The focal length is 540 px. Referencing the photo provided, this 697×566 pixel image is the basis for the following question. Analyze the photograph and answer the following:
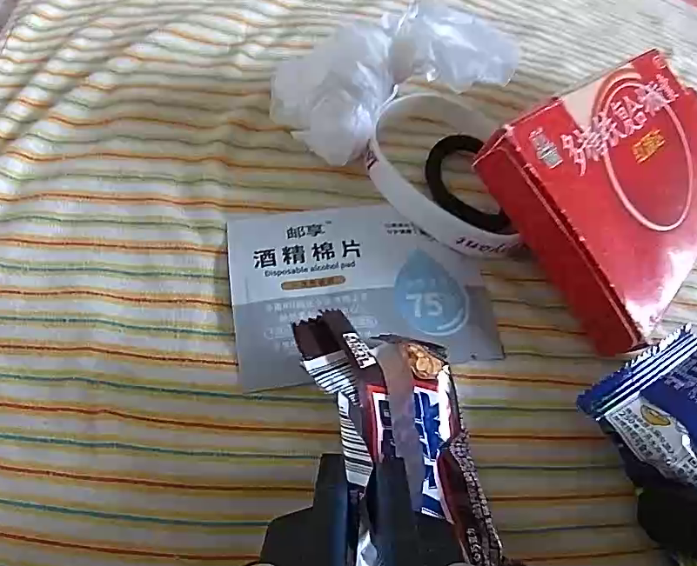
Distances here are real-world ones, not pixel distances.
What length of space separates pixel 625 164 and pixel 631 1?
0.268m

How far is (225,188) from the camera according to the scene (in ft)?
0.574

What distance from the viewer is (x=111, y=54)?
0.674 feet

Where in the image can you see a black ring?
(446, 175)

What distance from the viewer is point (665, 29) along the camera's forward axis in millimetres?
316

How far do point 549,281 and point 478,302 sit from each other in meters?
0.030

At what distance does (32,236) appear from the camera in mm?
156

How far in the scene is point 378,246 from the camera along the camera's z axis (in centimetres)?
16.8

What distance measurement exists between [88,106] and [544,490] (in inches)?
8.29

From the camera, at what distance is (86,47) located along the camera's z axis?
0.682ft

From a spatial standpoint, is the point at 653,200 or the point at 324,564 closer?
the point at 324,564

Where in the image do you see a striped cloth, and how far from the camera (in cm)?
(93,354), 13.9 cm

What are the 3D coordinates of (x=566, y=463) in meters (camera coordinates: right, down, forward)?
(0.064, 0.052, 0.141)

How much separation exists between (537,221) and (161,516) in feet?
0.437

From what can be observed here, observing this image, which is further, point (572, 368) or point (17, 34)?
point (17, 34)

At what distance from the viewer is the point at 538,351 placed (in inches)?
6.25

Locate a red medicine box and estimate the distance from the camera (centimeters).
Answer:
[616, 205], 15.7 centimeters

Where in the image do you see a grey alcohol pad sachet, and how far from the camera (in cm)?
(345, 283), 15.9 cm

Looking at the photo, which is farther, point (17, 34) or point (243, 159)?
point (17, 34)

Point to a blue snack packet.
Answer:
[677, 422]

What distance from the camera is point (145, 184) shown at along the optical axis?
0.563 ft

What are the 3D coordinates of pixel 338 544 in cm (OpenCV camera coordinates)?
(-0.2, 4.5, 8.5)
